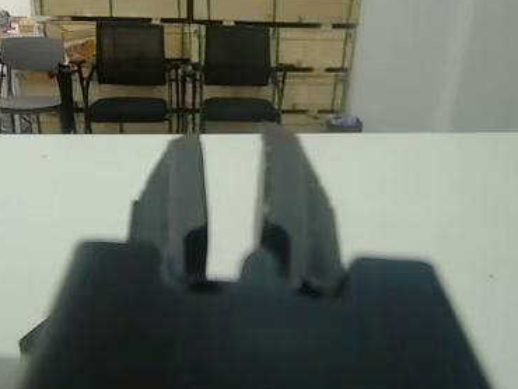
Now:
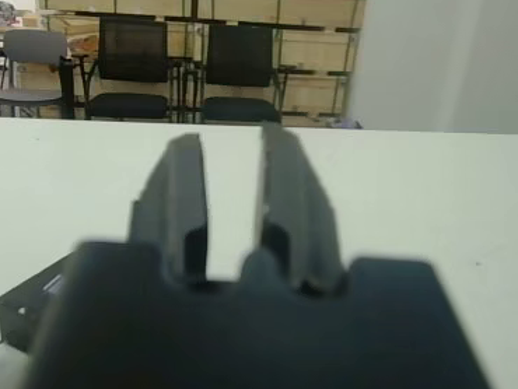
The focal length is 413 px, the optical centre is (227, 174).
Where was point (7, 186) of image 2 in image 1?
[17, 209]
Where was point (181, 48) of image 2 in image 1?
[178, 49]
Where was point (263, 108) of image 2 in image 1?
[263, 107]
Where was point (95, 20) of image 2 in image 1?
[92, 24]
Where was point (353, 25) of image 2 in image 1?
[350, 21]
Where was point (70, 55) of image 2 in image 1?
[68, 61]
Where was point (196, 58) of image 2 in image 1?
[194, 59]
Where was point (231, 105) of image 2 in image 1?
[230, 105]
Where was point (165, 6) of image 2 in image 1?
[161, 8]
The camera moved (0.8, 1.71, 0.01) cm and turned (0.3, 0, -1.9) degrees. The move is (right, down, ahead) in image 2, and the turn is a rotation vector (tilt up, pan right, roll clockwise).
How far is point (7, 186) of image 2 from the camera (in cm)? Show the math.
Match in image 1: (17, 209)
Lens distortion: small
Corrected for the turn = (17, 209) rotated by (-0.3, 0, 1.9) degrees = (16, 204)
Parallax in y = 204 − 186 = 18 px
Pixels from centre = 204 − 174 = 30 px
Depth = (focal length × move down − pixels from centre × move ahead) ÷ parallax = (413 × 1.71 − 30 × 0.01) ÷ 18 = (706.23 − 0.3) ÷ 18 = 705.93 ÷ 18 = 39.2 cm
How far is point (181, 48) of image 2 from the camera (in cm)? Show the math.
Match in image 1: (178, 49)
Lens distortion: small
Corrected for the turn = (178, 49) rotated by (-0.3, 0, 1.9) degrees = (182, 50)
Parallax in y = 50 − 48 = 2 px, too small to triangulate
Depth by eye ≈ 282.2 cm
